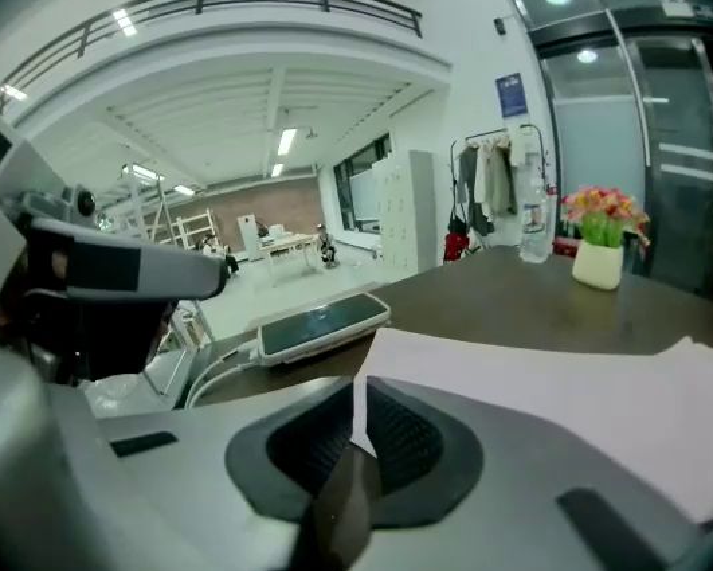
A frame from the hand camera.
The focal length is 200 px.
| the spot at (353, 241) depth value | 590 centimetres |
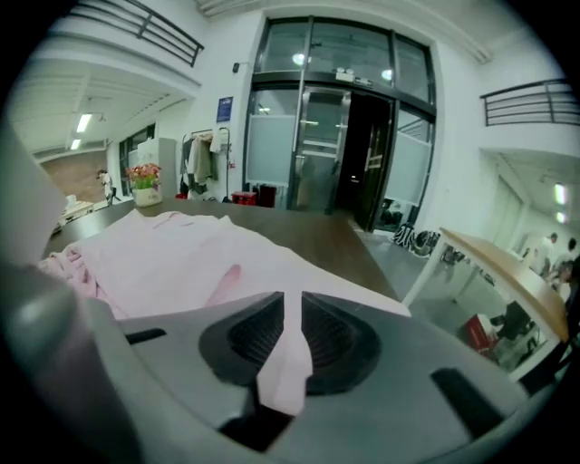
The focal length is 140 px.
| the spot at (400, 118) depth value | 166 centimetres |
